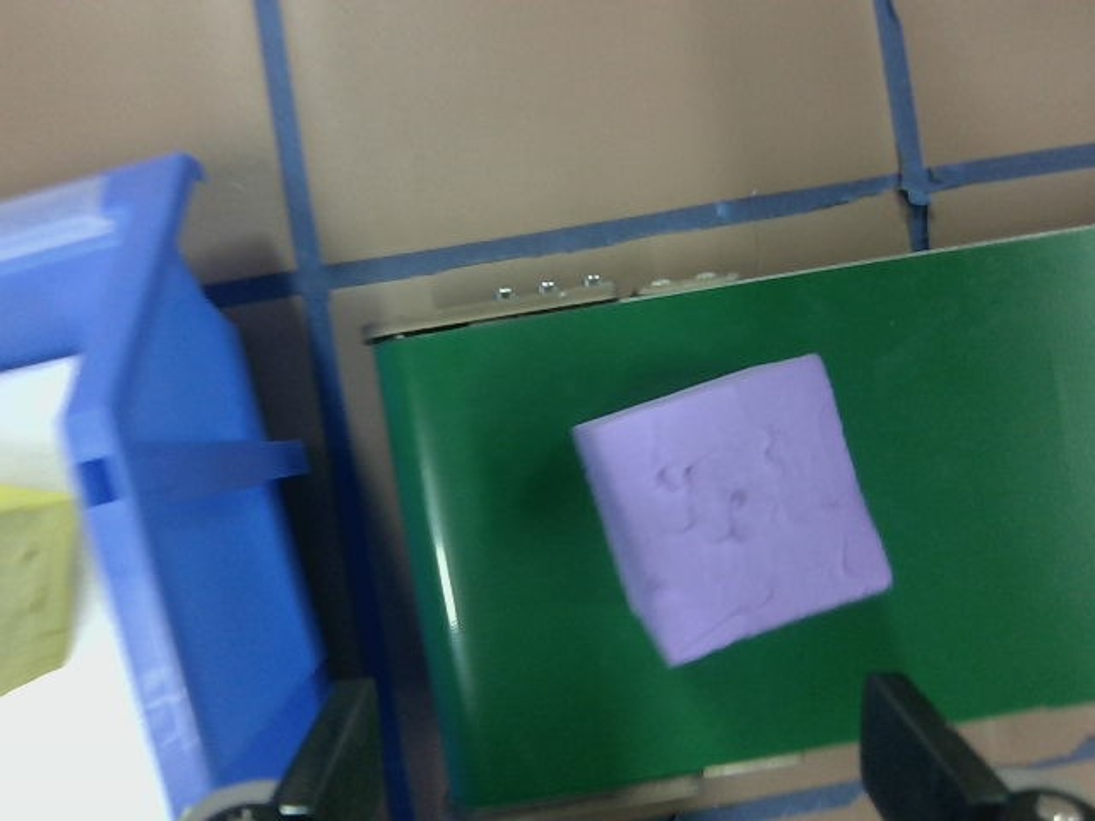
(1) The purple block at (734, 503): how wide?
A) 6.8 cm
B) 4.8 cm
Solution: A
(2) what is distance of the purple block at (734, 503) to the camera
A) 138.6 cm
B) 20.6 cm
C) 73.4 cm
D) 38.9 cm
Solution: B
